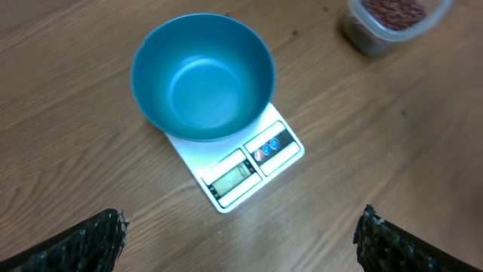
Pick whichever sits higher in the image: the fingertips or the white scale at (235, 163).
the white scale at (235, 163)
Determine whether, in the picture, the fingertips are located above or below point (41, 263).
above
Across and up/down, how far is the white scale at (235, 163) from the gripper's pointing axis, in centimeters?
left 0.9 cm / down 11.1 cm
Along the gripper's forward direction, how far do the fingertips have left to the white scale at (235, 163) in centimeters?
21.9 cm
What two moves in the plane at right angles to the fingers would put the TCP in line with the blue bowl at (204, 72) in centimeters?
left 5.5 cm / up 0.0 cm
